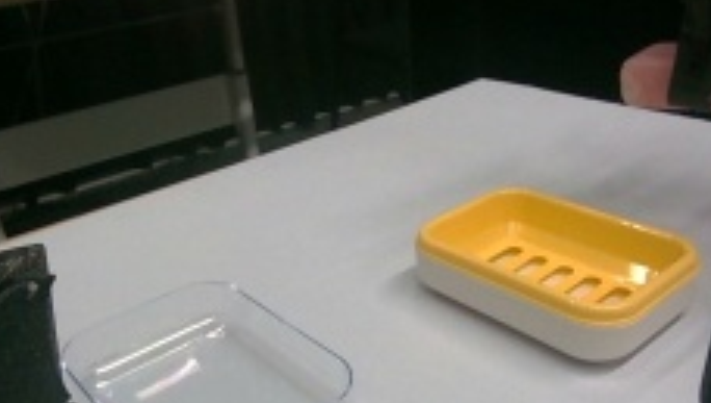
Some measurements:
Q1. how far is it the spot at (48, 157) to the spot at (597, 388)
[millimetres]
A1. about 1873mm

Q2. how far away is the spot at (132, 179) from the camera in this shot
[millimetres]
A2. about 2333mm

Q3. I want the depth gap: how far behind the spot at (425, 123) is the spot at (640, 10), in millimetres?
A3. about 352mm

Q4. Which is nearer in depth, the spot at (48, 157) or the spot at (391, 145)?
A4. the spot at (391, 145)

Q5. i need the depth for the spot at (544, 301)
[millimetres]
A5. about 325mm

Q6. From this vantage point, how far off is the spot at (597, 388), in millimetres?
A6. about 309mm

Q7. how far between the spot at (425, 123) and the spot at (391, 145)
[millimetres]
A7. about 64mm

